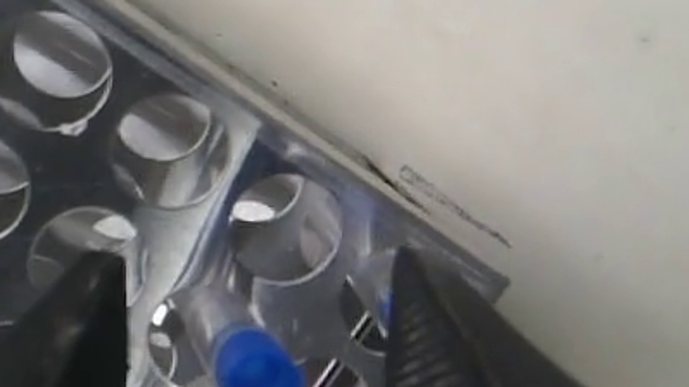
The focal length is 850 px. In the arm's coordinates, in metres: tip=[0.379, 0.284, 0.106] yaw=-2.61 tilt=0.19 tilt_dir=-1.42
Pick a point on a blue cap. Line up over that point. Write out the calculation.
Blue cap: pixel (261, 384)
Going straight down, the gripper lands at: (243, 217)
Error right in the picture ≈ 0.001 m
Error up in the picture ≈ -0.014 m
Picture right, in the arm's axes = (cos(yaw), sin(yaw)) = (cos(-2.61), sin(-2.61)) = (-0.862, -0.507)
Picture up, in the arm's axes = (-sin(yaw), cos(yaw)) = (0.507, -0.862)
Move = error right × picture right + error up × picture up = 0.001 × (-0.862, -0.507) + (-0.014) × (0.507, -0.862) = (-0.008, 0.012) m
Goal = tip + move = (0.379, 0.284) + (-0.008, 0.012) = (0.371, 0.296) m
Distance to move = √((-0.008)² + 0.012²) = 0.014 m
Lined up before moving (within 0.02 m)? 0.014 < 0.02, so yes
